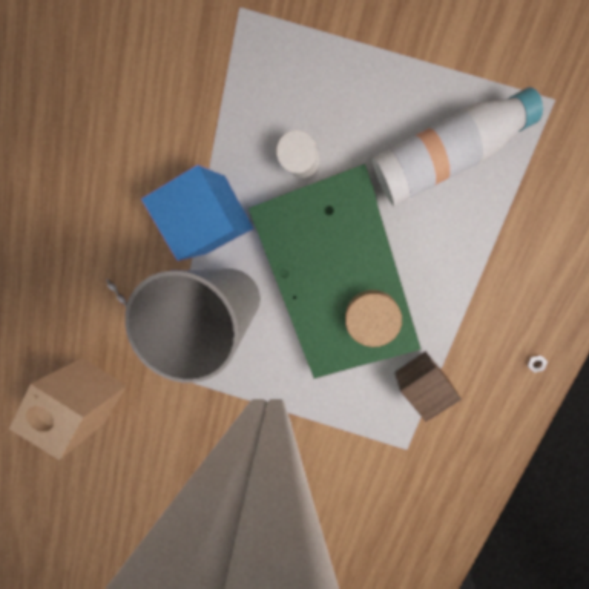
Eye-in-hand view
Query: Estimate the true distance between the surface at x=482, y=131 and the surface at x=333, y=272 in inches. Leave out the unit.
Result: 6.7
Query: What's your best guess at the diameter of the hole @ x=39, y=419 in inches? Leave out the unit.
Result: 1.2
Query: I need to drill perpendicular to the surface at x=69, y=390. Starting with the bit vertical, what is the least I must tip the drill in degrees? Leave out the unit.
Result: 90
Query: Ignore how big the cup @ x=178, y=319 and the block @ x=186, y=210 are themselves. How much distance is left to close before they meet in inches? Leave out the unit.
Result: 0.5
